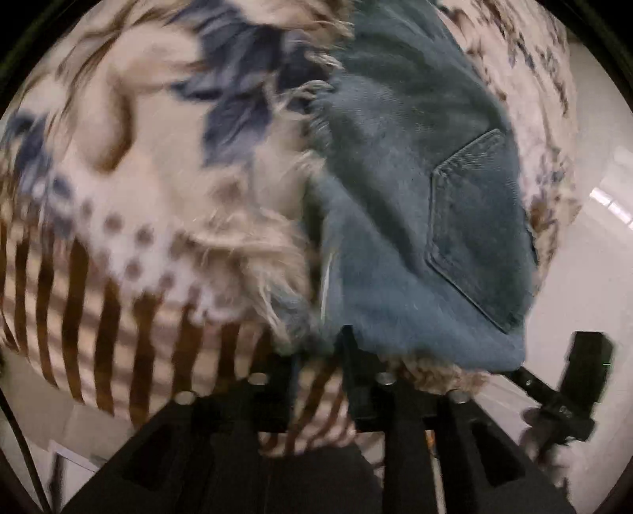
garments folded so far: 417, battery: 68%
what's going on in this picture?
a black gripper is reaching toward a piece of blue denim with a pocket, which lies on fabric with floral and brown striped patterns.
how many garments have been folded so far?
417 garments have been folded so far.
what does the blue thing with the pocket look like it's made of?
denim
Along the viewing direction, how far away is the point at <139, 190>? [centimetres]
9.3 centimeters
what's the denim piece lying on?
patterned fabric
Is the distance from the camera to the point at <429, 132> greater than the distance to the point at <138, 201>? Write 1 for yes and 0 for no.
1
